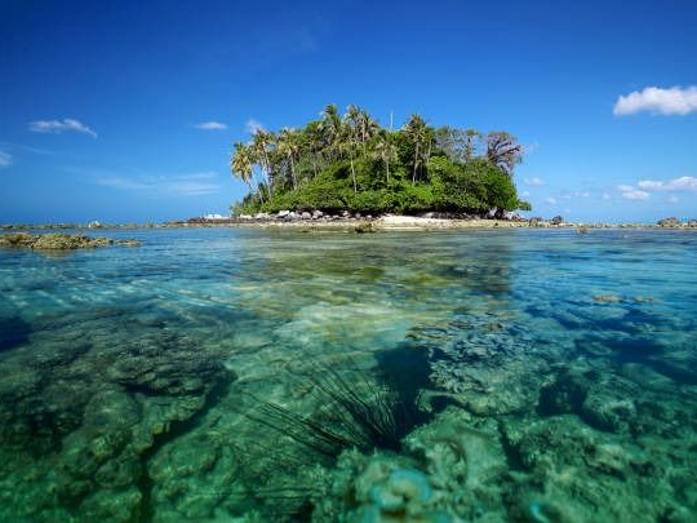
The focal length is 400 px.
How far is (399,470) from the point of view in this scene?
255cm

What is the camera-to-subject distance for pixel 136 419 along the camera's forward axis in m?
3.28

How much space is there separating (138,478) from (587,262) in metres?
14.2

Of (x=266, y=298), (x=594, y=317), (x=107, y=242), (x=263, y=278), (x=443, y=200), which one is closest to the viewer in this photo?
(x=594, y=317)

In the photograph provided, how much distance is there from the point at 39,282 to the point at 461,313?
981cm

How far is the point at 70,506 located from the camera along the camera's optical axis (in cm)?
237

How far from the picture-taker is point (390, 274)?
410 inches

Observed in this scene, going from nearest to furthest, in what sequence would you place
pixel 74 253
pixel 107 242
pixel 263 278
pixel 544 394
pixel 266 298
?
pixel 544 394, pixel 266 298, pixel 263 278, pixel 74 253, pixel 107 242

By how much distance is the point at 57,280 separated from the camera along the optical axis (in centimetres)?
1012

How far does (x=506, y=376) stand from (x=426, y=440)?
4.49 feet

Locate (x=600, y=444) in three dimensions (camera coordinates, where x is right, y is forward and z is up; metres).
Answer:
(1.74, 2.70, -1.26)

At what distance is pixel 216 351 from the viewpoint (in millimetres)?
4783

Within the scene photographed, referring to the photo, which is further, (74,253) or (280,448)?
(74,253)

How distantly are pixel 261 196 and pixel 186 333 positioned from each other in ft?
226

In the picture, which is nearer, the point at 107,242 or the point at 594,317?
the point at 594,317

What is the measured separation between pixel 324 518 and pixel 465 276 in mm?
8373

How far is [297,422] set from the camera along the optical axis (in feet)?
10.5

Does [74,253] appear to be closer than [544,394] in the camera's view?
No

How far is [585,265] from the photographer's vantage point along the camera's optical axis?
40.8ft

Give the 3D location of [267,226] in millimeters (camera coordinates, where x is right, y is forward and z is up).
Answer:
(-10195, 51803, 4461)

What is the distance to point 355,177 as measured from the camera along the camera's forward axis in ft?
195

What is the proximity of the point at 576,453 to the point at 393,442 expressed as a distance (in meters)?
1.23

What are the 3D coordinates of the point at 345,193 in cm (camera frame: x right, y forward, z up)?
(-39, 5710, 971)
